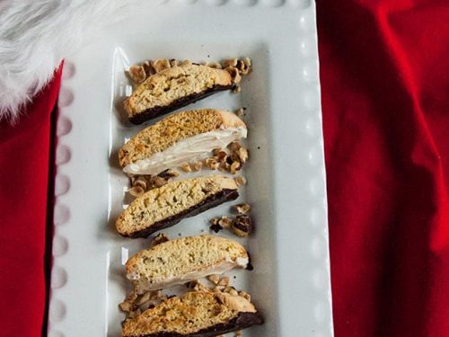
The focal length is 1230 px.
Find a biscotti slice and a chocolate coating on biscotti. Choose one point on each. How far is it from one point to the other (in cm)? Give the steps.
Biscotti slice: at (180, 140), depth: about 91.3 cm
Chocolate coating on biscotti: at (188, 212), depth: about 90.6 cm
Difference across the image: about 5.4 cm
Depth difference = 91.3 - 90.6 = 0.7 cm
Straight-line distance = sqrt(difference across the image^2 + depth difference^2) = sqrt(5.4^2 + 0.7^2) = 5.4 cm
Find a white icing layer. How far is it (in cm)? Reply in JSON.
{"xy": [187, 151], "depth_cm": 91.7}
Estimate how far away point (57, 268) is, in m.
0.882
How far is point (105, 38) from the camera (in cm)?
92.5
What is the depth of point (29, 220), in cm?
90.3
